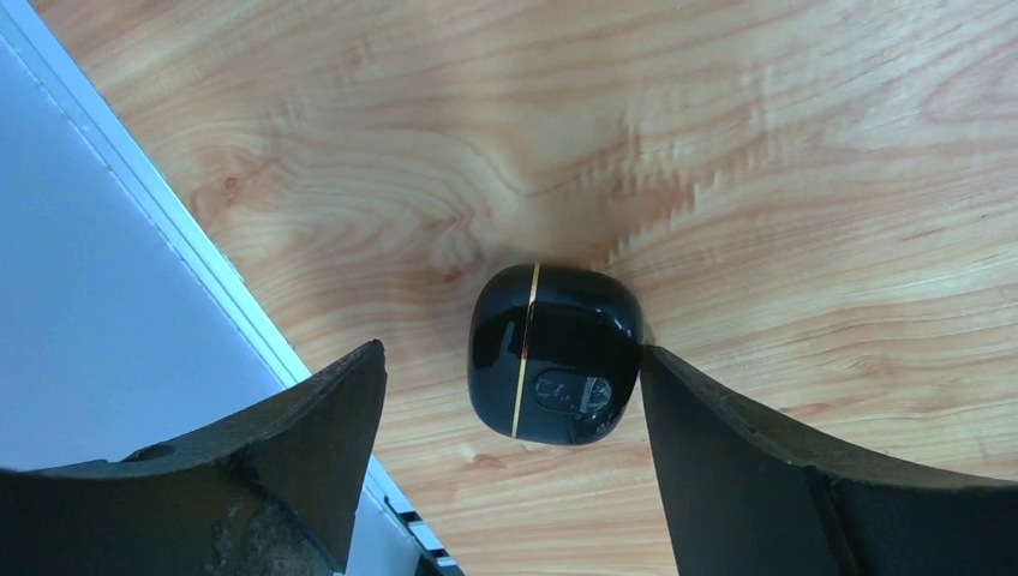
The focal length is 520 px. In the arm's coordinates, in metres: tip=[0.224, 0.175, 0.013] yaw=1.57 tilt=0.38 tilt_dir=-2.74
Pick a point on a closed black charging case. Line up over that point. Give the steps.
Closed black charging case: at (556, 353)
Where the gripper would land: (513, 353)
Offset right in the image ≈ 0.013 m
Offset up in the image ≈ 0.013 m
Image right, in the arm's axes = (cos(yaw), sin(yaw)) = (cos(1.57), sin(1.57)) = (0.001, 1.000)
Image up, in the arm's axes = (-sin(yaw), cos(yaw)) = (-1.000, 0.001)
Move = offset right × image right + offset up × image up = 0.013 × (0.001, 1.000) + 0.013 × (-1.000, 0.001) = (-0.013, 0.013) m
Goal = tip + move = (0.224, 0.175) + (-0.013, 0.013) = (0.211, 0.188) m
Length of the move = √((-0.013)² + 0.013²) = 0.018 m
Lined up before moving (within 0.02 m)? 0.018 < 0.02, so yes
